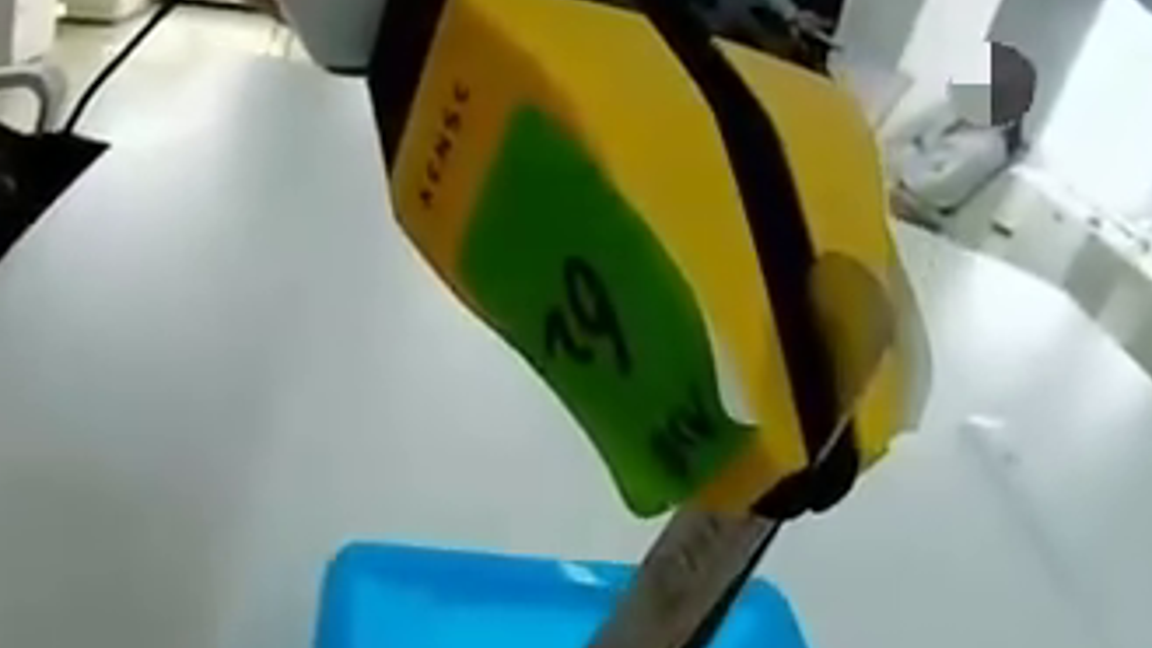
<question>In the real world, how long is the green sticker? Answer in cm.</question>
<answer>2.9 cm</answer>
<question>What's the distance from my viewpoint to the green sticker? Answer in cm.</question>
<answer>5.5 cm</answer>
